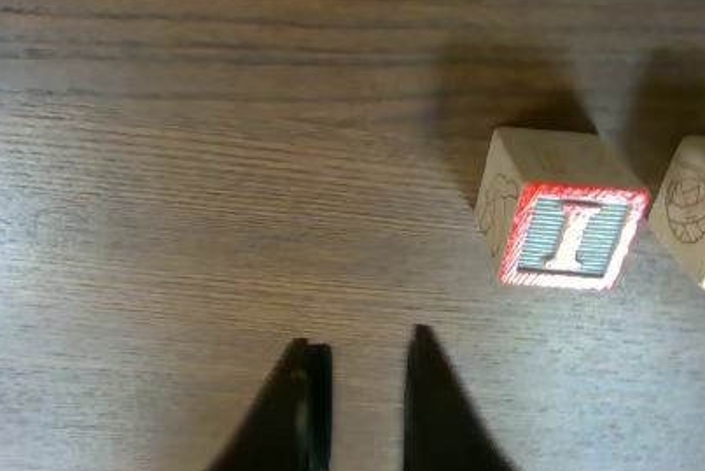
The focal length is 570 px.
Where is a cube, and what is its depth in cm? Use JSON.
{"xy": [562, 193], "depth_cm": 13.0}
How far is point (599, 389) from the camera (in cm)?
20.3
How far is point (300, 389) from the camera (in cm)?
7.3
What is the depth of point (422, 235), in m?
0.172
